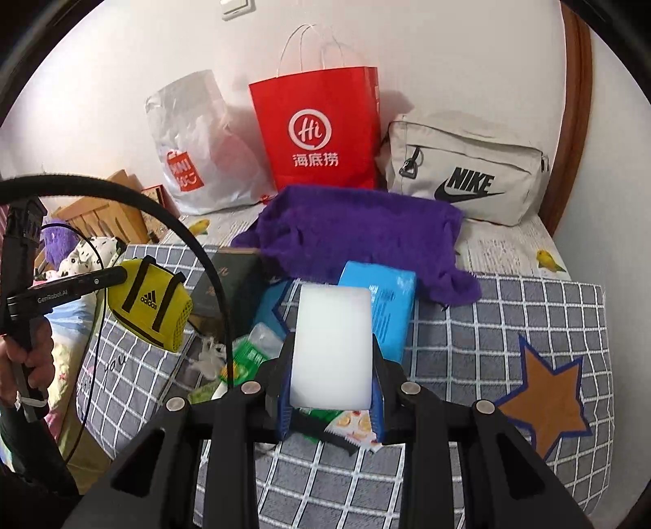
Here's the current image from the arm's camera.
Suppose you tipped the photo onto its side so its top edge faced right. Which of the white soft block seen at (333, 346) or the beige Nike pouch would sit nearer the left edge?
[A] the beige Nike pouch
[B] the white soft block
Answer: [B] the white soft block
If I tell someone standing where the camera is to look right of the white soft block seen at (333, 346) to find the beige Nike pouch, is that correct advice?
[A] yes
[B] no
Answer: [A] yes
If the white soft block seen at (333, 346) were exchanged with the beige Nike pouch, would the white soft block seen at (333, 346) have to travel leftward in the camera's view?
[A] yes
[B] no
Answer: [B] no
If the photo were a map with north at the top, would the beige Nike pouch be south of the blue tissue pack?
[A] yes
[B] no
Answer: [B] no
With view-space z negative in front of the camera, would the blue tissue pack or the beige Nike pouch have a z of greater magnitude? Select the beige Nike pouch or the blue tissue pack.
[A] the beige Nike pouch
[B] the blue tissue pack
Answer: [A] the beige Nike pouch
